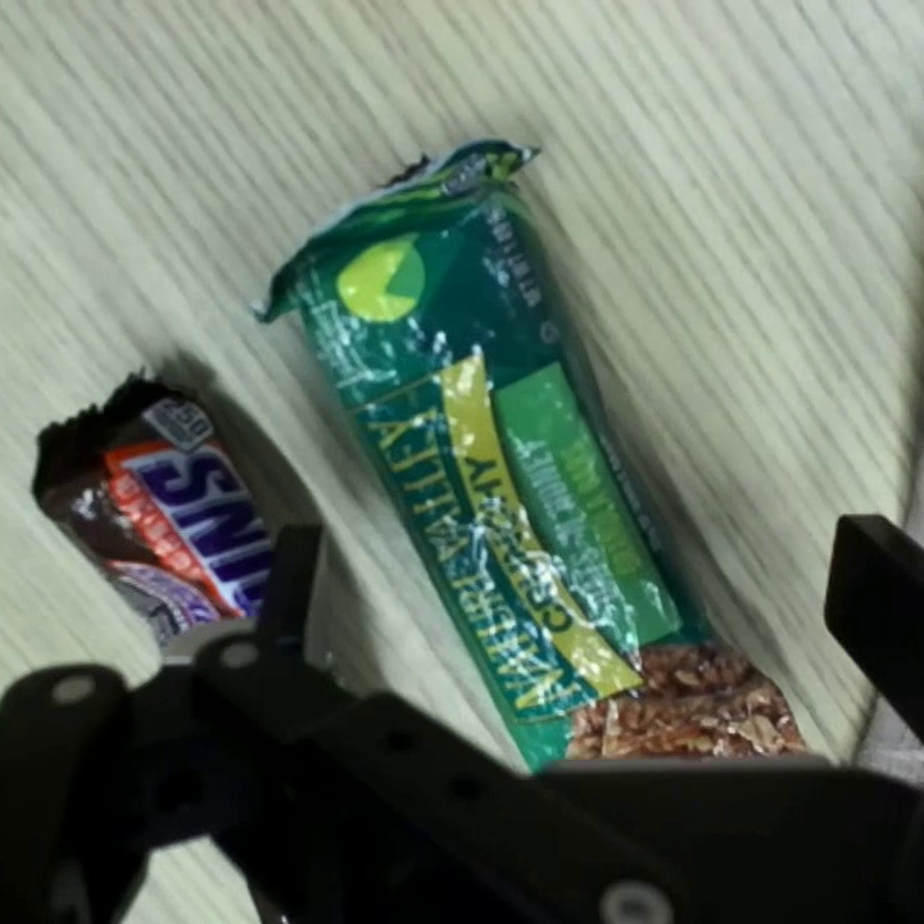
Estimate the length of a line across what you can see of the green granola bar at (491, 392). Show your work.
Actual size ~ 9.0 cm
Edges: (372, 195), (645, 646)
Size in the image = sqrt((645 - 372)**2 + (646 - 195)**2) = 527 px
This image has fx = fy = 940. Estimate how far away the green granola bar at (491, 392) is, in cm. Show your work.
Distance from the camera = focal length * actual size / size in the image = 940 * 9.0 / 527 = 16.1 cm
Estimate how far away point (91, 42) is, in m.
0.164
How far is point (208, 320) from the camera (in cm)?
17.7
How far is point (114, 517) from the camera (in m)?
0.156
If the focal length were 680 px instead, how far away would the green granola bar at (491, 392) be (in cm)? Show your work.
Distance from the camera = focal length * actual size / size in the image = 680 * 9.0 / 527 = 11.6 cm
